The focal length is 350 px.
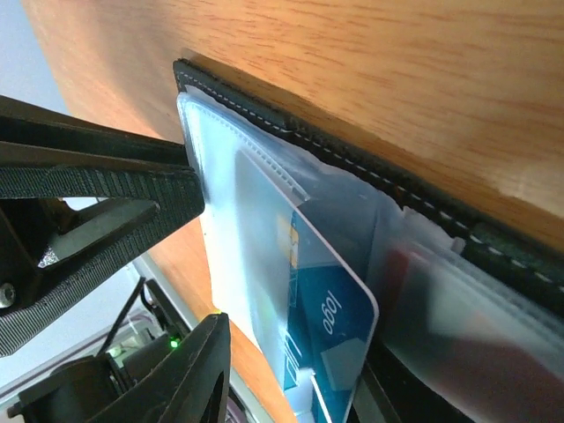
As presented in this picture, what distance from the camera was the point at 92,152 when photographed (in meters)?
0.124

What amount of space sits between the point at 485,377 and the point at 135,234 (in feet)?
0.325

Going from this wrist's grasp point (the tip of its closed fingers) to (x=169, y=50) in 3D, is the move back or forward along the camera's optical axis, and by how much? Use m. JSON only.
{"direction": "forward", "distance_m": 0.023}

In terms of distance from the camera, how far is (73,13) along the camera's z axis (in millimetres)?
199

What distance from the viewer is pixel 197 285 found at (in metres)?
0.245

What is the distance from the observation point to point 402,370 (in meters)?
0.062

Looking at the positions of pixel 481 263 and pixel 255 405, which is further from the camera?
pixel 255 405

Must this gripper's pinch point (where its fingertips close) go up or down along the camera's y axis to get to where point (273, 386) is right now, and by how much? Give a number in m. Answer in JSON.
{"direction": "down", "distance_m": 0.069}

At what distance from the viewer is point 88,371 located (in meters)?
0.316

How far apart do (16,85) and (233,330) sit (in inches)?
16.75

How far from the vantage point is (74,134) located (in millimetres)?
120

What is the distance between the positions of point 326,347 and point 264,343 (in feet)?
0.141

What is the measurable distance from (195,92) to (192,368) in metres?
0.077

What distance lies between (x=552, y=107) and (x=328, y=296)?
0.159 ft

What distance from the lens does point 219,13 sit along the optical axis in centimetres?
8.6

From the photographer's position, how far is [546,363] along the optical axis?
0.160 ft

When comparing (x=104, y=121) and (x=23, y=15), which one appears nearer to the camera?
(x=104, y=121)

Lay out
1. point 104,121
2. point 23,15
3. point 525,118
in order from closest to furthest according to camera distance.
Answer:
point 525,118 < point 104,121 < point 23,15

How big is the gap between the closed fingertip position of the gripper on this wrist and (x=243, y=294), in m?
0.028

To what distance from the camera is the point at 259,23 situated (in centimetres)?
7.6

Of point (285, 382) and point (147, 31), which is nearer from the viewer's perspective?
point (285, 382)

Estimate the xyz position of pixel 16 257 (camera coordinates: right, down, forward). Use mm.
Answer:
(-80, 15, 105)

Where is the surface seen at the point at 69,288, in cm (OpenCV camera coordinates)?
(-6.6, 2.5, 10.7)

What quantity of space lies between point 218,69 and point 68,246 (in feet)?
0.308

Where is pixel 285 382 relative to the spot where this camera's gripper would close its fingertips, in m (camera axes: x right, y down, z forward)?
(0.001, 0.019, 0.010)

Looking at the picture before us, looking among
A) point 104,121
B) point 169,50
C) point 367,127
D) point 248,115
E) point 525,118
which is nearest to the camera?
point 525,118

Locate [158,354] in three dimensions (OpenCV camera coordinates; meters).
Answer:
(-0.121, 0.145, 0.344)
